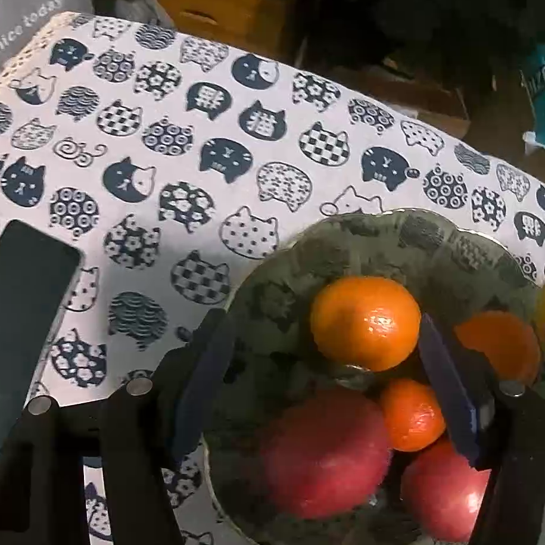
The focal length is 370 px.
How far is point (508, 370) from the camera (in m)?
0.19
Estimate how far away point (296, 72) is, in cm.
29.1
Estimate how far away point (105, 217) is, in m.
0.22
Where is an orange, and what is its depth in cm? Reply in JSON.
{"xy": [364, 321], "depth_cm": 18.6}
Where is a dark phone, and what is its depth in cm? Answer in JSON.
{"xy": [23, 286], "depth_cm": 17.8}
